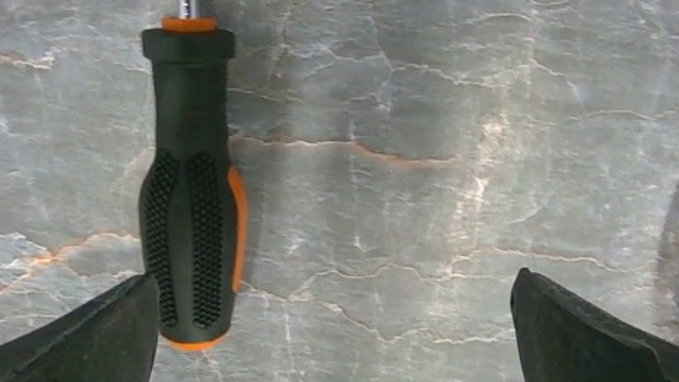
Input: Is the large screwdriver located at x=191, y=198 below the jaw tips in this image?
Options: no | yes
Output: no
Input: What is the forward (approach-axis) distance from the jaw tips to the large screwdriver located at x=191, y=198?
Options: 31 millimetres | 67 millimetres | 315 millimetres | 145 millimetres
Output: 31 millimetres
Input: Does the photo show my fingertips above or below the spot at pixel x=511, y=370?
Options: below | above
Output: above
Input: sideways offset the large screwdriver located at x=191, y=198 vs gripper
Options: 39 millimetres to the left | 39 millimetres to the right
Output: 39 millimetres to the left
